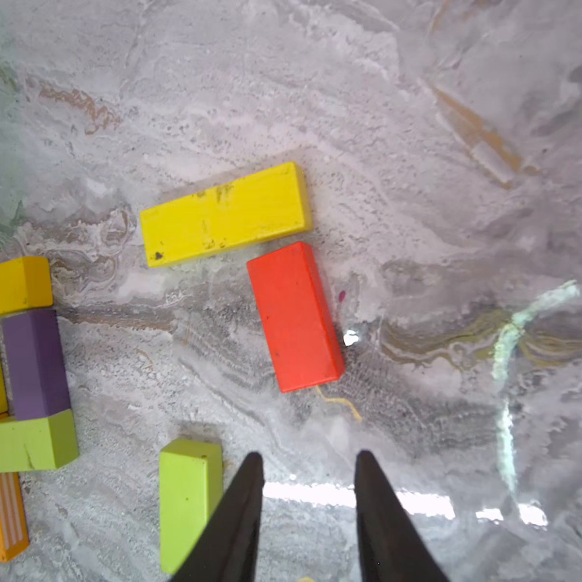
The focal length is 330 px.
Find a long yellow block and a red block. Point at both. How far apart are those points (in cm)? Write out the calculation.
Long yellow block: pixel (242, 213), depth: about 15.4 cm
Red block: pixel (283, 271), depth: about 14.8 cm
Difference in the image plane: about 3.3 cm
Depth difference = 15.4 - 14.8 = 0.6 cm
Straight-line distance = sqrt(difference in the image plane^2 + depth difference^2) = sqrt(3.3^2 + 0.6^2) = 3.4 cm
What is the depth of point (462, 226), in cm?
14.0
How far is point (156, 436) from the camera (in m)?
0.191
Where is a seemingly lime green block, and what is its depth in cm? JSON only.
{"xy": [28, 445], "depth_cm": 20.1}
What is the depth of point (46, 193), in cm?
21.3
